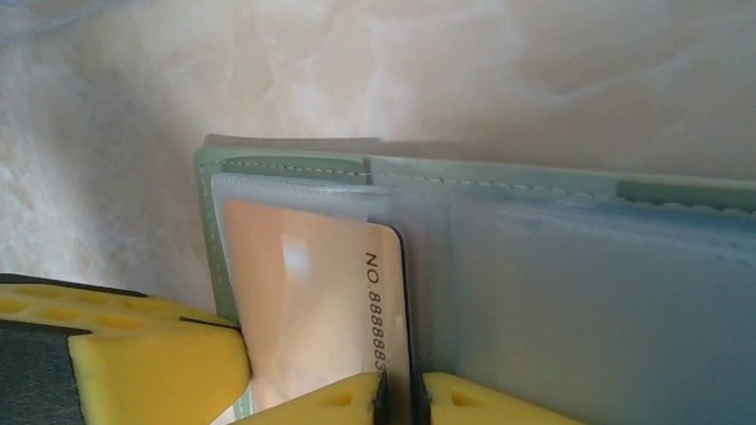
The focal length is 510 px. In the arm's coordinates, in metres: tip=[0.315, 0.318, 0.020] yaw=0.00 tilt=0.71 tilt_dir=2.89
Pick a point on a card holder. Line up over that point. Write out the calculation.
Card holder: pixel (504, 178)
Going straight down, the gripper lands at: (408, 393)
Gap right in the image ≈ 0.014 m
Gap up in the image ≈ 0.043 m
Image right, in the arm's axes = (cos(yaw), sin(yaw)) = (cos(0.00), sin(0.00)) = (1.000, 0.000)
Image up, in the arm's axes = (-sin(yaw), cos(yaw)) = (0.000, 1.000)
Move = gap right × image right + gap up × image up = 0.014 × (1.000, 0.000) + 0.043 × (0.000, 1.000) = (0.014, 0.043) m
New position = tip + move = (0.315, 0.318) + (0.014, 0.043) = (0.329, 0.361) m
Length of the move = √(0.014² + 0.043²) = 0.045 m
Lined up already (within 0.02 m)? 0.045 ≥ 0.02, so no
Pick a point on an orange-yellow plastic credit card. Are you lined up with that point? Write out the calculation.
Orange-yellow plastic credit card: pixel (298, 279)
Going straight down, the gripper lands at: (408, 393)
Gap right in the image ≈ -0.031 m
Gap up in the image ≈ 0.014 m
Image right, in the arm's axes = (cos(yaw), sin(yaw)) = (cos(0.00), sin(0.00)) = (1.000, 0.000)
Image up, in the arm's axes = (-sin(yaw), cos(yaw)) = (0.000, 1.000)
Move = gap right × image right + gap up × image up = -0.031 × (1.000, 0.000) + 0.014 × (0.000, 1.000) = (-0.031, 0.014) m
New position = tip + move = (0.315, 0.318) + (-0.031, 0.014) = (0.284, 0.332) m
Length of the move = √((-0.031)² + 0.014²) = 0.034 m
Lined up (within 0.02 m)? 0.034 ≥ 0.02, so no
